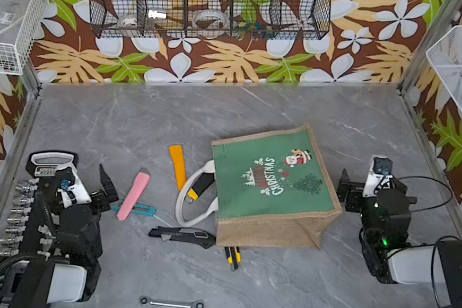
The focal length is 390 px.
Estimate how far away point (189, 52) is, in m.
1.176
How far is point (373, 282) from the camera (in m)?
0.861
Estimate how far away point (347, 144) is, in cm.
109.1
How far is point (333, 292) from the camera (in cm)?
84.3
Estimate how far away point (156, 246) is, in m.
0.905
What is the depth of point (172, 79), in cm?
125.7
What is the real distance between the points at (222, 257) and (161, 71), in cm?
60.5
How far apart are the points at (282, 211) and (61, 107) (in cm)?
74.3
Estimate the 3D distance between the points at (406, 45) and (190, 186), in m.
0.770
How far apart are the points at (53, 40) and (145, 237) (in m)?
0.627
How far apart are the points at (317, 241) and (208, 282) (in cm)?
26.0
